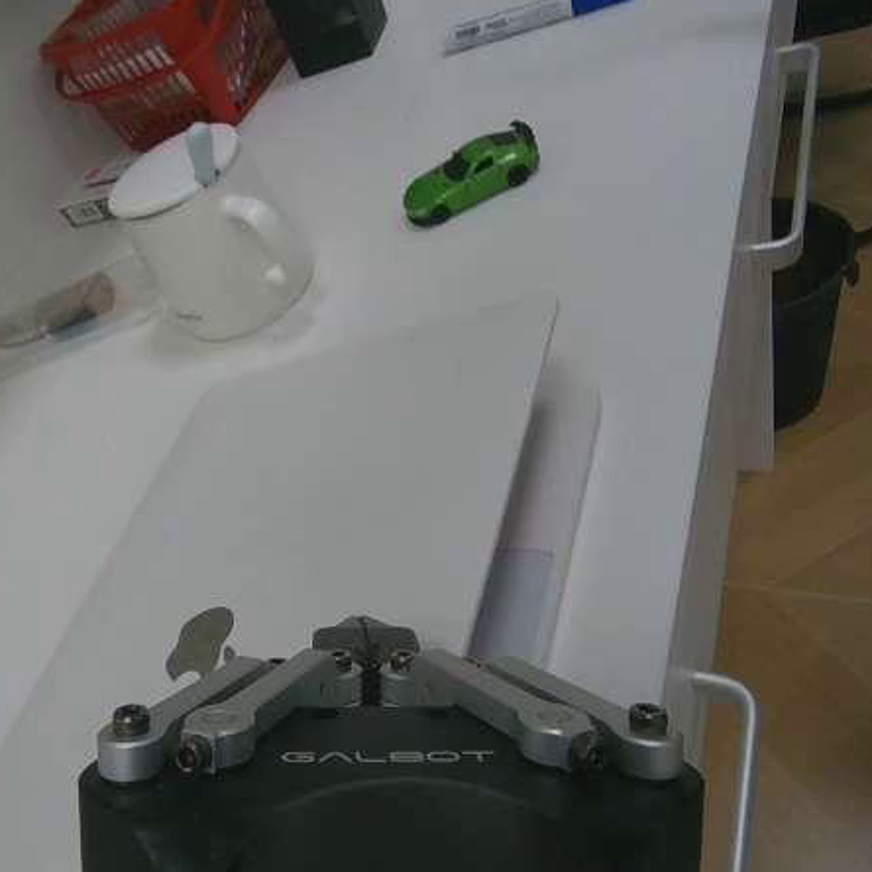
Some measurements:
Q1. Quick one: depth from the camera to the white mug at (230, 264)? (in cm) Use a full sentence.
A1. The distance between the lens and the white mug at (230, 264) is 43.3cm.

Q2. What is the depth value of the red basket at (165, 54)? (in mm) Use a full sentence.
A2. The camera is separated from the red basket at (165, 54) by 623mm.

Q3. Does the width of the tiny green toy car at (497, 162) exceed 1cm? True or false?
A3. True.

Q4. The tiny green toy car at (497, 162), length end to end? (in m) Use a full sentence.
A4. Physically, the tiny green toy car at (497, 162) is about 0.082m in length.

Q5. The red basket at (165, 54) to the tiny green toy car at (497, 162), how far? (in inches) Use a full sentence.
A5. The tiny green toy car at (497, 162) lies at a distance from the red basket at (165, 54) of about 13.1in.

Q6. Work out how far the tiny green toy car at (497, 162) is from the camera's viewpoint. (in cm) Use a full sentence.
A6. From the viewpoint of this photo, the tiny green toy car at (497, 162) is 44.1cm away.

